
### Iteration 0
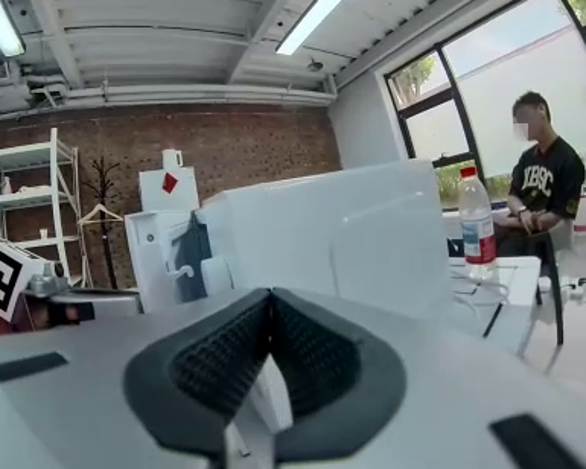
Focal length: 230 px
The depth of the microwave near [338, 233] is 0.2 m.
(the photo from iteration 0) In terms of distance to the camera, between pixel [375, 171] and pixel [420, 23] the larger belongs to pixel [420, 23].
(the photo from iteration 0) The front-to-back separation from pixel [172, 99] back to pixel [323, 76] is 1.0 m.

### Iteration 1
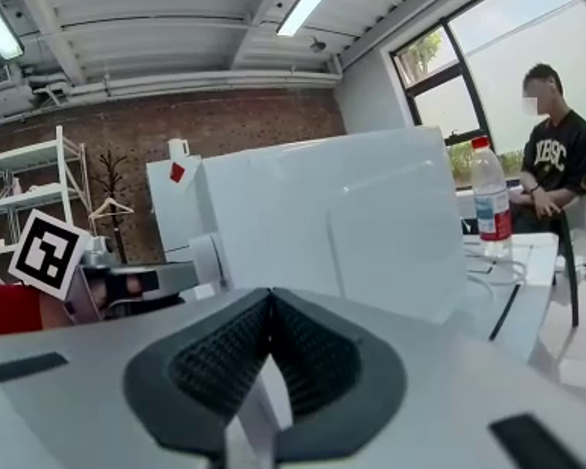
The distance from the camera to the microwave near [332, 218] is 0.2 m.
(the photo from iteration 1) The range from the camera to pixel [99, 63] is 1.6 m.
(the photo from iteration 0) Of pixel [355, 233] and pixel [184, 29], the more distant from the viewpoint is pixel [184, 29].
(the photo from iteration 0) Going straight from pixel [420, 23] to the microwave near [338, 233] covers 3.3 m.
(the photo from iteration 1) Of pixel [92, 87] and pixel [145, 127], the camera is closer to pixel [92, 87].
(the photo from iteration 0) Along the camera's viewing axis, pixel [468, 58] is 1.9 m out.
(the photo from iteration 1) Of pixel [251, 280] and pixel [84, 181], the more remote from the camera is pixel [84, 181].
